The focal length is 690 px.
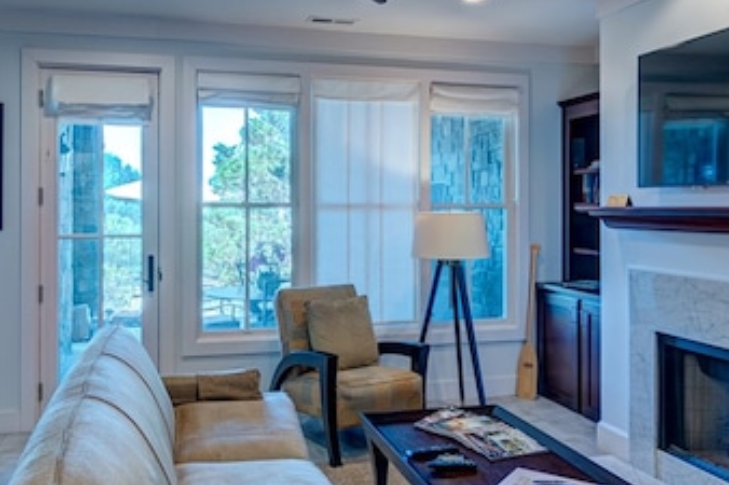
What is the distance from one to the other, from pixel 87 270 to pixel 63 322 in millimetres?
354

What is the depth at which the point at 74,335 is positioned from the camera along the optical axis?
4.31 m

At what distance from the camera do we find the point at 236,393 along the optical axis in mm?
3314

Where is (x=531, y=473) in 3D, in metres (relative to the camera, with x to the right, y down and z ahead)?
(0.59, 0.81, 2.52)

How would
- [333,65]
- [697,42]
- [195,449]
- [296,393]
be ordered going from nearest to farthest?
[195,449]
[697,42]
[296,393]
[333,65]

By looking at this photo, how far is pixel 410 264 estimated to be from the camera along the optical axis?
4.90 m

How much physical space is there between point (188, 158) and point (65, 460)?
314cm

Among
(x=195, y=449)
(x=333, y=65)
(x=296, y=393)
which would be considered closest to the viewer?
(x=195, y=449)

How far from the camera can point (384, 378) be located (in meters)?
3.91

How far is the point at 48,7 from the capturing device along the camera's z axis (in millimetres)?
3979

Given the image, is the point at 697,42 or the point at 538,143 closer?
the point at 697,42

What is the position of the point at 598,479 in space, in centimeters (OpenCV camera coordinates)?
(80, 81, 247)

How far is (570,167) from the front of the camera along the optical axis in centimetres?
512

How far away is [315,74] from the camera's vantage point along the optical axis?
15.2 ft

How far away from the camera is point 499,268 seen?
513 centimetres

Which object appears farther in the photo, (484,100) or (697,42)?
(484,100)

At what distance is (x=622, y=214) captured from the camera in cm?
357

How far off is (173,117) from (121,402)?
2.66 m

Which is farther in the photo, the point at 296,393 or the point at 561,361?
the point at 561,361

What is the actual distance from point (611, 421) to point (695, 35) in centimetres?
211

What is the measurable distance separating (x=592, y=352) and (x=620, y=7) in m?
2.10

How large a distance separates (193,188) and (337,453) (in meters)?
1.87

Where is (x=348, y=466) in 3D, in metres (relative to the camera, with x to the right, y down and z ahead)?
(-0.09, 1.18, 3.70)
